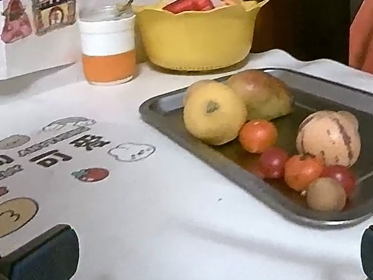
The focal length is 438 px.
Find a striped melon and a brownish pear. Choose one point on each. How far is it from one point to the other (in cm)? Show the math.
Striped melon: pixel (329, 137), depth ~ 32.5 cm
Brownish pear: pixel (265, 93), depth ~ 42.3 cm
Offset in the image plane ~ 5.6 cm
Depth offset = 42.3 - 32.5 = 9.8 cm
Total distance = sqrt(offset in the image plane**2 + depth offset**2) = sqrt(5.6**2 + 9.8**2) = 11.3 cm
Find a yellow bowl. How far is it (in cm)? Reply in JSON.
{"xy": [193, 38], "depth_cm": 61.4}
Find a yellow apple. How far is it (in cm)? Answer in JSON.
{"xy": [214, 110], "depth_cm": 36.7}
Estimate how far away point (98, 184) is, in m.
0.334
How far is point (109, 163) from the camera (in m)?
0.372
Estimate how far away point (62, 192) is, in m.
0.318
